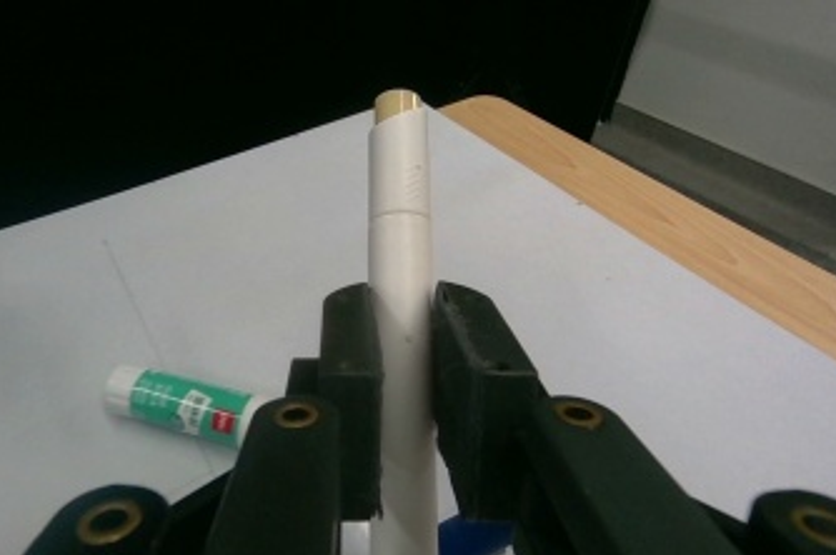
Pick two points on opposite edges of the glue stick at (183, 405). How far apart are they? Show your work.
Real size ≈ 2.4 cm
Edge pixels: (177, 430), (190, 379)
Size in pixels = √((190 − 177)² + (430 − 379)²) = 53 px
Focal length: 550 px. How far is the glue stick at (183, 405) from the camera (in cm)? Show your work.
Distance = focal length × real size / size in pixels = 550 × 2.4 / 53 = 24.9 cm
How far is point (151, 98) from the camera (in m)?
0.592
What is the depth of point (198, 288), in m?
0.335
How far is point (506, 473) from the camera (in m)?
0.074
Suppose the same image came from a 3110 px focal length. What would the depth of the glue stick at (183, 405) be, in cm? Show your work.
Distance = focal length × real size / size in pixels = 3110 × 2.4 / 53 = 140.8 cm
